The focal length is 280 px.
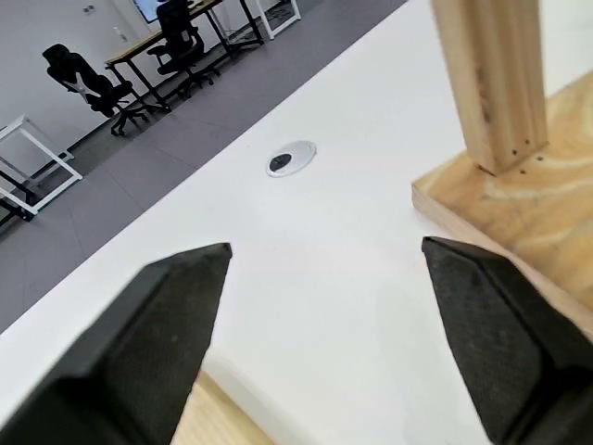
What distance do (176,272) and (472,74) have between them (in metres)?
0.17

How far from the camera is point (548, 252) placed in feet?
0.48

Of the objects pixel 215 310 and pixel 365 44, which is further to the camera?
pixel 365 44

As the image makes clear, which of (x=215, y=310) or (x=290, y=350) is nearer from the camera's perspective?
(x=215, y=310)

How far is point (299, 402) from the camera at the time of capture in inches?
6.52

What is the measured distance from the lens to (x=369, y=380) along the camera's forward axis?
160mm

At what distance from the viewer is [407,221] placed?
0.22 m

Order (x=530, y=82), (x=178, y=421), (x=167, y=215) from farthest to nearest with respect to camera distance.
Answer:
1. (x=167, y=215)
2. (x=530, y=82)
3. (x=178, y=421)

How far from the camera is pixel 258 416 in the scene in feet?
0.56

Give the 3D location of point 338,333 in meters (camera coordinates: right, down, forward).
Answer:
(0.021, 0.063, 0.183)

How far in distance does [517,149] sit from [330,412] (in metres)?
0.20

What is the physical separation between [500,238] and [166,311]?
0.17m

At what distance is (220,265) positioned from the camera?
9.1 centimetres

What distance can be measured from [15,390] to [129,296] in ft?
1.14

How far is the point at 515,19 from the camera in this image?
5.32 inches

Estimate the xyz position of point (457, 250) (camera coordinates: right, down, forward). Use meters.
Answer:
(0.041, 0.004, 0.077)

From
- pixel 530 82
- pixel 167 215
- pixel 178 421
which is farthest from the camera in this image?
pixel 167 215

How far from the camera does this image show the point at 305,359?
0.18 meters

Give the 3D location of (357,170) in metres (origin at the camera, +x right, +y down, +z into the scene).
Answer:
(0.051, -0.068, 0.283)

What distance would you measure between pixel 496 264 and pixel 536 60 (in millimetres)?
153

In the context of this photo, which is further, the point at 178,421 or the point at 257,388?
the point at 257,388

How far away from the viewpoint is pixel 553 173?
175 mm

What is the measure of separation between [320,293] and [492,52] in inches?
6.80
